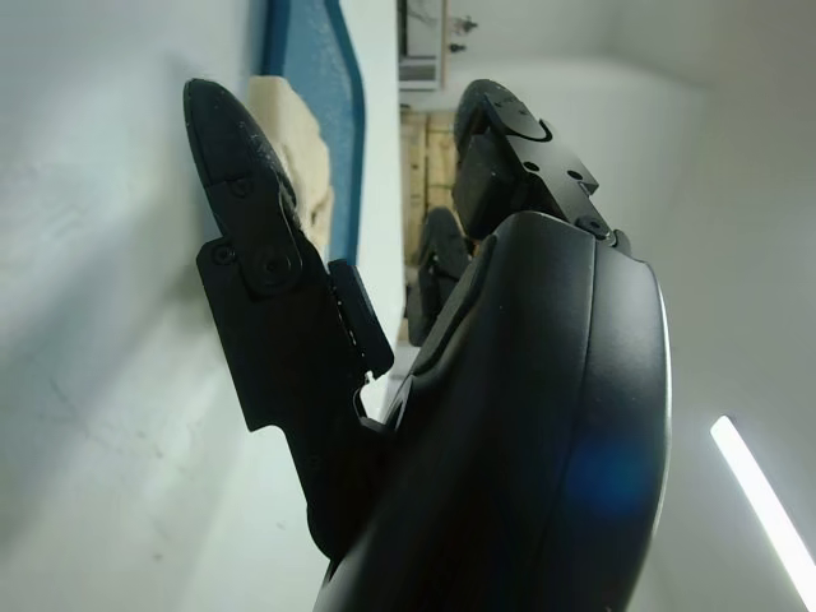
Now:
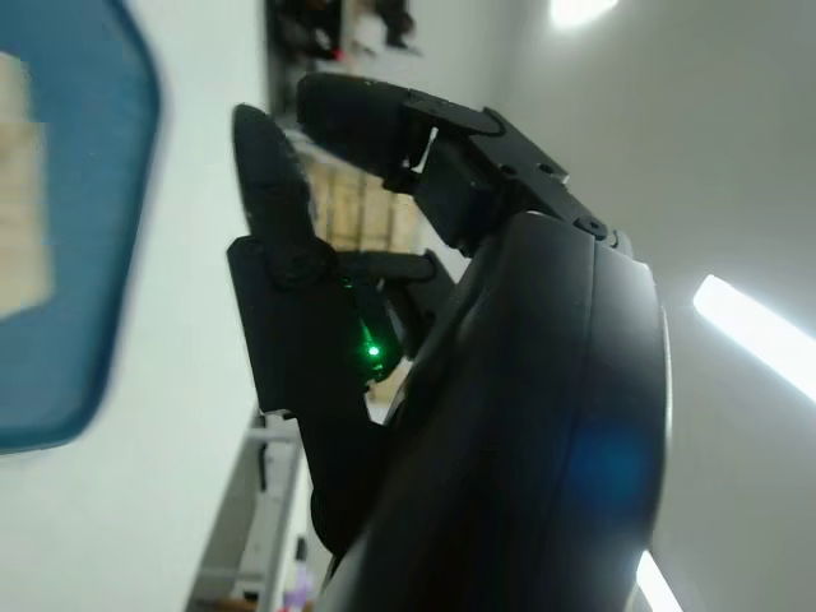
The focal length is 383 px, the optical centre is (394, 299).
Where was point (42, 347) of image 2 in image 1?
hidden
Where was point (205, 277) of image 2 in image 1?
[375, 242]
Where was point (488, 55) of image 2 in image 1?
out of view
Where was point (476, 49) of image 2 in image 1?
out of view
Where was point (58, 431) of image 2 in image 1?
hidden
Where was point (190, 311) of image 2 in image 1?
[369, 271]
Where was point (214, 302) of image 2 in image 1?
[379, 262]
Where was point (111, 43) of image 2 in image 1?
[341, 79]
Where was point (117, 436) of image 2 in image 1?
hidden
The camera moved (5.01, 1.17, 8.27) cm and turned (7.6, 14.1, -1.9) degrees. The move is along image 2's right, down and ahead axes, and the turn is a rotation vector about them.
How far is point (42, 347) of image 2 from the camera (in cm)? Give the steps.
Same point in image 1: hidden, so can't triangulate
Depth ≈ 18.5 cm
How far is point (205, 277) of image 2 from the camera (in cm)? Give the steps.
Same point in image 1: (375, 242)
Lens distortion: small
With the camera's turn undone = (375, 242) rotated by (-7.6, -14.1, 1.9) degrees = (279, 290)
Disparity in x = 279 - 205 = 74 px
Pixels from centre = 279 - 394 = -115 px
Depth = (focal length · move right - pixels from centre · move ahead) / disparity = (383 · 5.01 - (-115) · 8.27) / 74 = (1918.83 - (-951.05)) / 74 = 2869.88 / 74 = 38.8 cm
